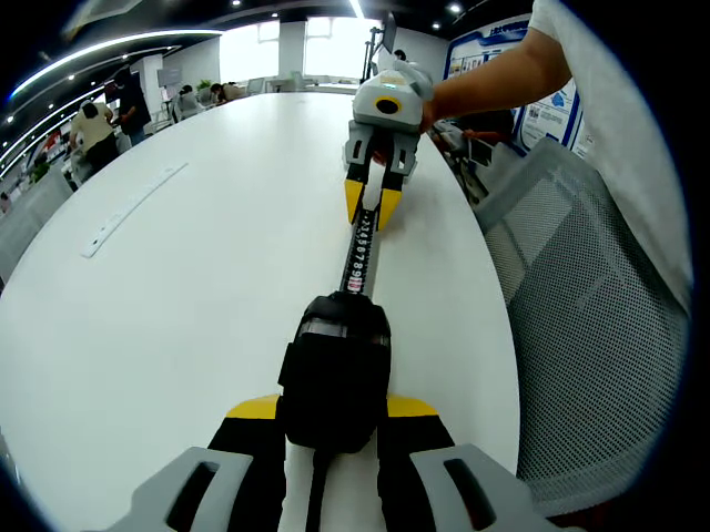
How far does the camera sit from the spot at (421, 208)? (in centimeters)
About 31.9cm from the camera.
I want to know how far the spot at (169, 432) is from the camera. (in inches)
Maybe 4.5in.
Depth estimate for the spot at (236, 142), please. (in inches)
It's 18.4in away.
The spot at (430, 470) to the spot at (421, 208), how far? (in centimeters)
~32.7cm
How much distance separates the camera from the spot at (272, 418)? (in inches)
3.3in, roughly.
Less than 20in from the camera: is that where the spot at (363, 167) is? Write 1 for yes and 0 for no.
1
